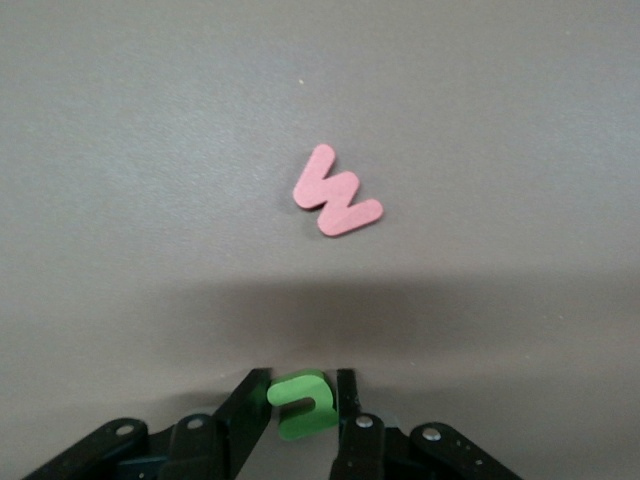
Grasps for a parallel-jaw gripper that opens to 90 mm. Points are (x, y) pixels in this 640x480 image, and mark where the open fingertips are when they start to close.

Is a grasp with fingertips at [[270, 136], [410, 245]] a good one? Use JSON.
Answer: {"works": true}

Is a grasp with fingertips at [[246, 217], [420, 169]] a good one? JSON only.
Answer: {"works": true}

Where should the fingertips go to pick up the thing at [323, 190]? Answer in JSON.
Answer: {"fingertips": [[289, 237], [374, 158]]}

